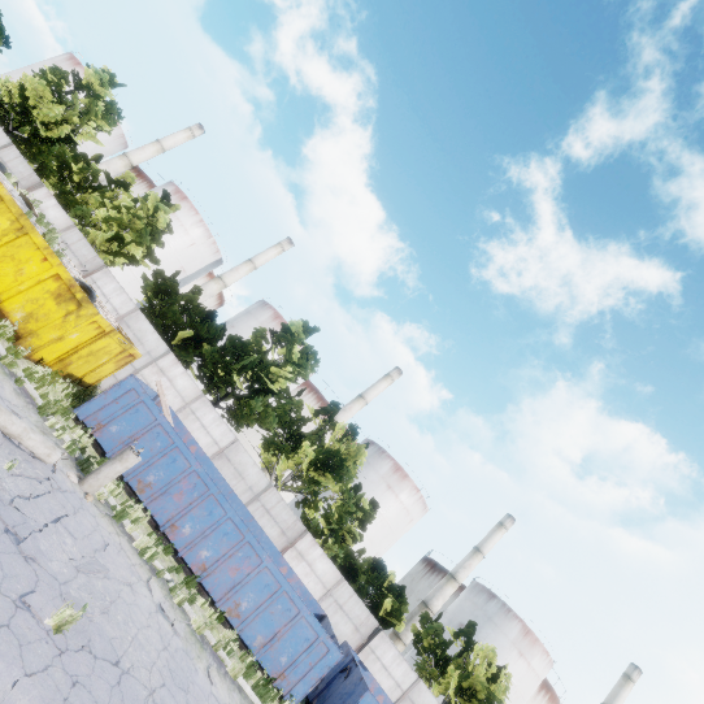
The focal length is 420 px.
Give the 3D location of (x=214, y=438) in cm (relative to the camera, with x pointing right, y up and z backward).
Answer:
(-691, -442, -2105)

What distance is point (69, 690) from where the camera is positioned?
18.8ft

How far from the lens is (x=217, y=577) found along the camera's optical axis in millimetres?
13183

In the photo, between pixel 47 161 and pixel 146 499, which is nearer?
pixel 146 499

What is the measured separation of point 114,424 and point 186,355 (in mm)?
11532

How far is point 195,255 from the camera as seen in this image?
194ft

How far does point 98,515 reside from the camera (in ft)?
34.6

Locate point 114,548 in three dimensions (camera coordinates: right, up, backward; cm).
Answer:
(-560, -468, -983)

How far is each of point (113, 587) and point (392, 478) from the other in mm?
45087

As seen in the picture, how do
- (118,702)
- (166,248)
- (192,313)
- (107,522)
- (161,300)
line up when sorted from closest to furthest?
1. (118,702)
2. (107,522)
3. (161,300)
4. (192,313)
5. (166,248)

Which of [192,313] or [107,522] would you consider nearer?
[107,522]

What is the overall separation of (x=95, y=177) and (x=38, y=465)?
2431cm

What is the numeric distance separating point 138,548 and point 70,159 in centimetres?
2922

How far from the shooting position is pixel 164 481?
542 inches

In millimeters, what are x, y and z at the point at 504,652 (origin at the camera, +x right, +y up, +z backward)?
(18203, -35987, -47674)

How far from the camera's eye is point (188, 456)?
46.2 ft

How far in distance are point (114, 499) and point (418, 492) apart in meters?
44.5

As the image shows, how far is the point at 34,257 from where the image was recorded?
1491 cm

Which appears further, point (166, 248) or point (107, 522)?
point (166, 248)

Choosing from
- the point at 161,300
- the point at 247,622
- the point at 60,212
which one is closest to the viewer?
the point at 247,622

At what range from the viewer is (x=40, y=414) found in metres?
11.7

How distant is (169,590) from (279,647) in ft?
14.3

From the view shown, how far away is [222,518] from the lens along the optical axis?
539 inches
